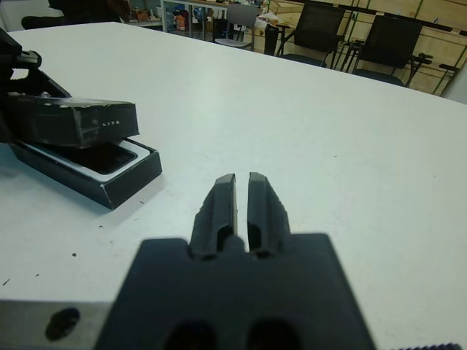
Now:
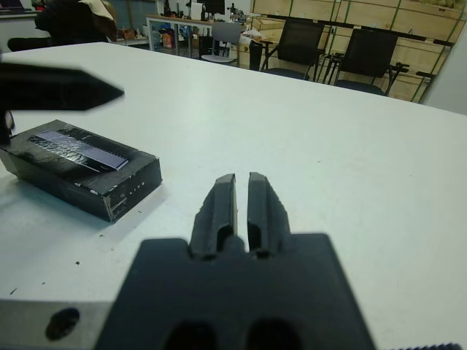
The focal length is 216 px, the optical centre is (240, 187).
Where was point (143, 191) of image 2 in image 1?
[144, 180]
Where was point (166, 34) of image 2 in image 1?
[179, 16]
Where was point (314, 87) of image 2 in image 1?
[332, 75]
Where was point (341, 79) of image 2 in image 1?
[360, 69]
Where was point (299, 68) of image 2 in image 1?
[316, 55]
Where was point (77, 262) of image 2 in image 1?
[74, 254]
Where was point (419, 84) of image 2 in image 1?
[442, 78]
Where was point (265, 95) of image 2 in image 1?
[279, 82]
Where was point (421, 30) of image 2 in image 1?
[447, 20]
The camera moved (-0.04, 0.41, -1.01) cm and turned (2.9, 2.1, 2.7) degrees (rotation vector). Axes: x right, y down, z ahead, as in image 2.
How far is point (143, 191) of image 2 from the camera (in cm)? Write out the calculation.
In image 1: (144, 180)
Lens distortion: small
With the camera's turn undone = (144, 180) rotated by (-2.9, -2.1, -2.7) degrees = (134, 196)
Shift in x = 134 - 143 = -9 px, too small to triangulate
Depth ≈ 16.9 cm
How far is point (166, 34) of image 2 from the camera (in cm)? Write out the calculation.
In image 1: (179, 16)
Lens distortion: small
With the camera's turn undone = (179, 16) rotated by (-2.9, -2.1, -2.7) degrees = (165, 34)
Shift in x = 165 - 166 = -1 px, too small to triangulate
Depth ≈ 430.4 cm
